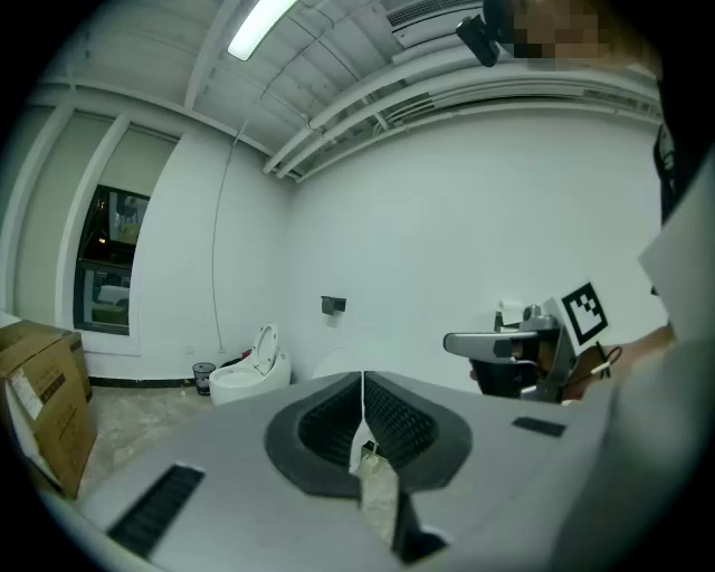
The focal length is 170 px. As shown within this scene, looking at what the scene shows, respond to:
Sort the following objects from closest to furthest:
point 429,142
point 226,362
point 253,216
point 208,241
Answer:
point 429,142 → point 208,241 → point 226,362 → point 253,216

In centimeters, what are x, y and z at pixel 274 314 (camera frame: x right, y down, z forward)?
(-107.1, 35.7, 196.6)

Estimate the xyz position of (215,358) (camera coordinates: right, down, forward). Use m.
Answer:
(-1.550, 0.773, 1.398)

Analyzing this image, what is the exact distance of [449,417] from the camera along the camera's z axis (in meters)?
0.06

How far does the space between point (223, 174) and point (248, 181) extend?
0.30 meters

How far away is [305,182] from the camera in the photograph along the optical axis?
1.96 m

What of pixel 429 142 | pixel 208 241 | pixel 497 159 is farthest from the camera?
pixel 208 241

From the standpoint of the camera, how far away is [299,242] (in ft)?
5.87

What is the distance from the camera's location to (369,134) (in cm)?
141.7

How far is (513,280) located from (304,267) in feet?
5.47

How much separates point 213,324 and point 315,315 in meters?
1.13

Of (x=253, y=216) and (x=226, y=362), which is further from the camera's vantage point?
(x=253, y=216)

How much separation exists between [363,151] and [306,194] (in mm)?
866

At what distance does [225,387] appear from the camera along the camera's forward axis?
2.857ft

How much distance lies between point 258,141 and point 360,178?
4.534 feet

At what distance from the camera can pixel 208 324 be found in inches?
53.85

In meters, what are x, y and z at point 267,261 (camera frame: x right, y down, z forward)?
(-1.118, -0.294, 1.887)

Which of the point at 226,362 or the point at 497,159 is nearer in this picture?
the point at 497,159

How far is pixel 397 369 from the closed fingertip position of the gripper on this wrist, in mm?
993

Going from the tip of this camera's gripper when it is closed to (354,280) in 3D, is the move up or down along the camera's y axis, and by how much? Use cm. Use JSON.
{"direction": "up", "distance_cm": 9.2}

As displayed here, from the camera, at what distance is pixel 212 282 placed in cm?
140.8

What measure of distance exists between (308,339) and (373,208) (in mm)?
1270

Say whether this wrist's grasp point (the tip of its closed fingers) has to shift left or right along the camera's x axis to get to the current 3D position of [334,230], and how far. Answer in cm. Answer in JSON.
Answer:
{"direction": "left", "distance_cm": 23.4}

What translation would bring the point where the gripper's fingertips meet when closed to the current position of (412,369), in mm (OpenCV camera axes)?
(303, 435, 797)

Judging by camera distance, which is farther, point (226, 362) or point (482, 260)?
point (226, 362)

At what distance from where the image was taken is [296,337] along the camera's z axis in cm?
161.9

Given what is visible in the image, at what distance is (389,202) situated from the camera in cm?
115.0
